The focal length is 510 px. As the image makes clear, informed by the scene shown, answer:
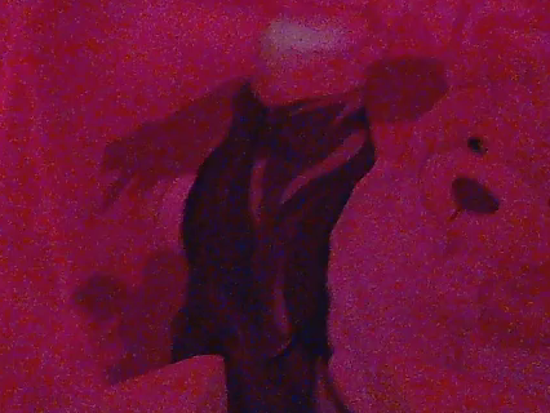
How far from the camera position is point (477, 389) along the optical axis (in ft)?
0.246

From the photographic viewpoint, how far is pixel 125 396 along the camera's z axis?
7.6 centimetres

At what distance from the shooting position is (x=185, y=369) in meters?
0.084

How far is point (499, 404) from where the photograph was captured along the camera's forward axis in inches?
2.81

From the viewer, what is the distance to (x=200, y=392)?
77 mm
